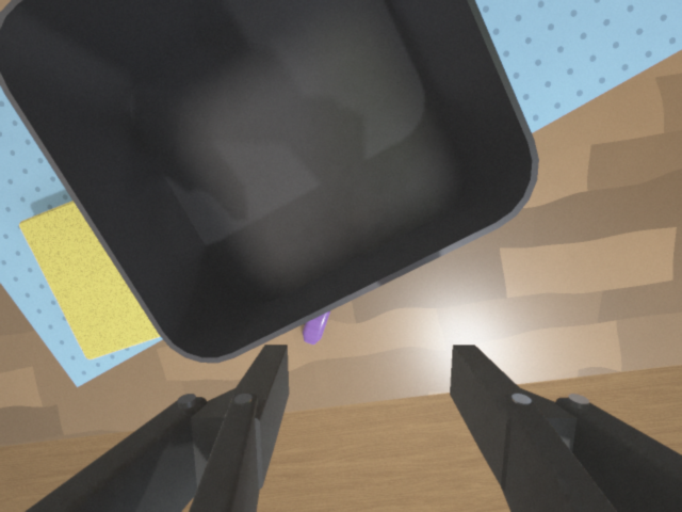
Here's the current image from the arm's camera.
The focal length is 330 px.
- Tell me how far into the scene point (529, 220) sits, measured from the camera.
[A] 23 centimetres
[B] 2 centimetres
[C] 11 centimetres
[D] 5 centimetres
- A
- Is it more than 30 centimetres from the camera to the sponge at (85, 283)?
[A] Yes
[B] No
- B
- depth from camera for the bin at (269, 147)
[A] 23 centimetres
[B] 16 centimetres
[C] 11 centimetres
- A
